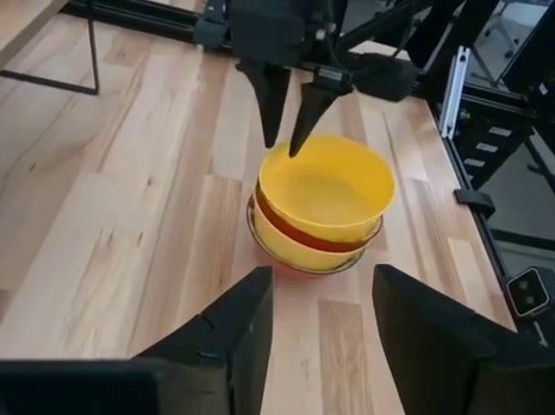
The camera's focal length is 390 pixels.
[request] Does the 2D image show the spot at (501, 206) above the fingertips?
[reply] Yes.
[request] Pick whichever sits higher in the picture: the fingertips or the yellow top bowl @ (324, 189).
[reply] The yellow top bowl @ (324, 189).
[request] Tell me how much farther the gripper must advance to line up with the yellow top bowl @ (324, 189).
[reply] 254 mm.
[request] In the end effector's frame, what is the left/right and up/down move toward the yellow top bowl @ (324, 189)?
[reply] Right: 19 mm, down: 44 mm.
